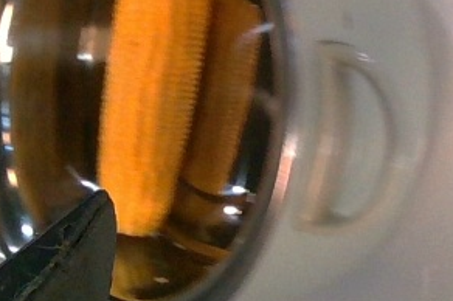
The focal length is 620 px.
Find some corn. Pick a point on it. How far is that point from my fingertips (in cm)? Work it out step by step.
Where the fingertips would meet: pixel (366, 217), depth: about 10.0 cm
Corn: pixel (160, 2), depth: about 30.0 cm
Forward = object depth - fingertip depth = 30.0 - 10.0 = 20.0 cm
Right of the fingertips: about -8.5 cm
Down from the fingertips: about -6.0 cm
Straight-line distance = sqrt(forward^2 + right^2 + down^2) = sqrt(20.0^2 + (-8.5)^2 + (-6.0)^2) = 22.5 cm
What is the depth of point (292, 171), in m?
0.230
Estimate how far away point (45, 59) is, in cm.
37.5
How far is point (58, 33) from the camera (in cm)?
38.0
